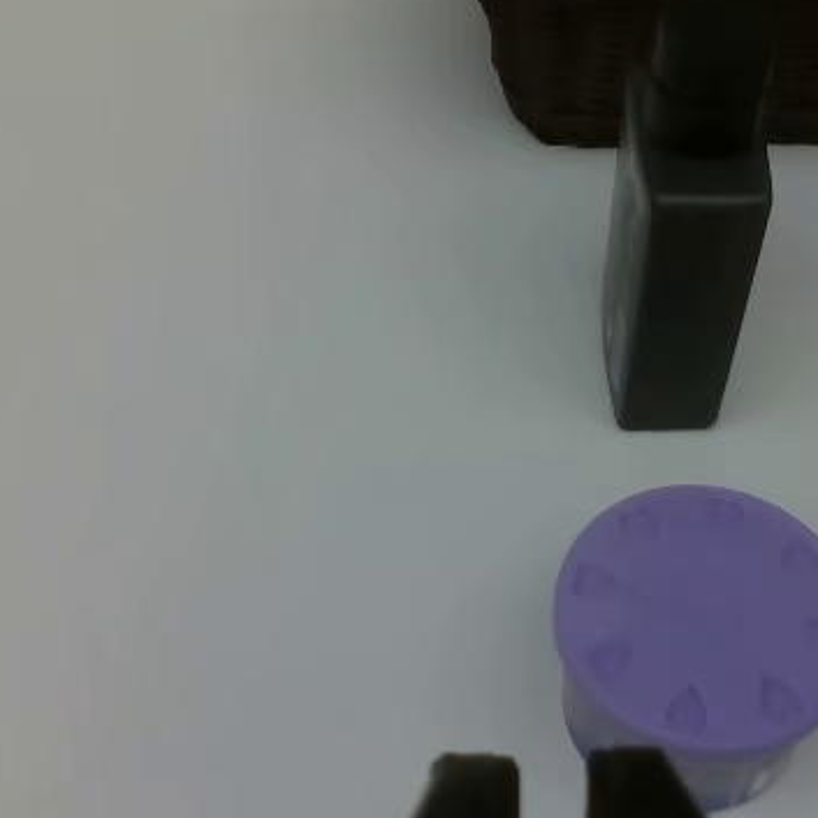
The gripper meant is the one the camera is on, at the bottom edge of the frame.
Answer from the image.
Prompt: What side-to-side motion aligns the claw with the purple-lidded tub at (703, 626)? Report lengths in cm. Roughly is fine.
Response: right: 4 centimeters

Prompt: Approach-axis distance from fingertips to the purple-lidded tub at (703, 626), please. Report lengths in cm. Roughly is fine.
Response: 20 centimeters

